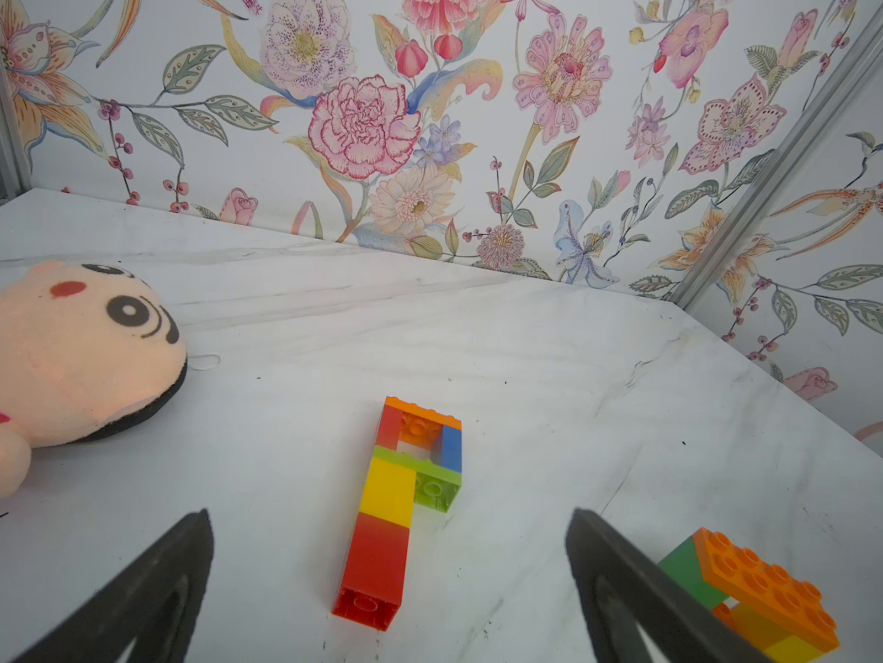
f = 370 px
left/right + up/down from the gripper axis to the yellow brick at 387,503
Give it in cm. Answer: Go 0.3 centimeters left and 10.3 centimeters down.
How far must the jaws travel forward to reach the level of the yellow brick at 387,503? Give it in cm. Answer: Something like 9.1 centimeters.
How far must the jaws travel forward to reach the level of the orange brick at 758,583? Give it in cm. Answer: Something like 6.5 centimeters.
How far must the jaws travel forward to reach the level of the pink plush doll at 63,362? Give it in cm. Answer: Something like 10.1 centimeters.
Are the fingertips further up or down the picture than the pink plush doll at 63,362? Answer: The fingertips are further down in the picture.
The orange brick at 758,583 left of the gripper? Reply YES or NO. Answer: NO
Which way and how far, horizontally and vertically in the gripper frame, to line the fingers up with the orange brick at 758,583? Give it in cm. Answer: You'd move 21.1 centimeters right and 13.3 centimeters down.
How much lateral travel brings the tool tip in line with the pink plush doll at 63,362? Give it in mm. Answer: 171 millimeters left, roughly.
